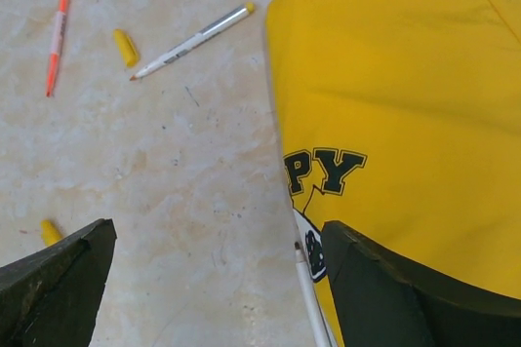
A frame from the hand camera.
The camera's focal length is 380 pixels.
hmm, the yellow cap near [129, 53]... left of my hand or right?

Left.

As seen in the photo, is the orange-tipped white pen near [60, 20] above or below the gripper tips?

Above.

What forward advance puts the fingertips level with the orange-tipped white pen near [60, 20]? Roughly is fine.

Roughly 30 centimeters.

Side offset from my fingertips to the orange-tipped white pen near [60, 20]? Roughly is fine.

Left 17 centimeters.

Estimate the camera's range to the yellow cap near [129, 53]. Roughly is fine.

Roughly 37 centimeters.

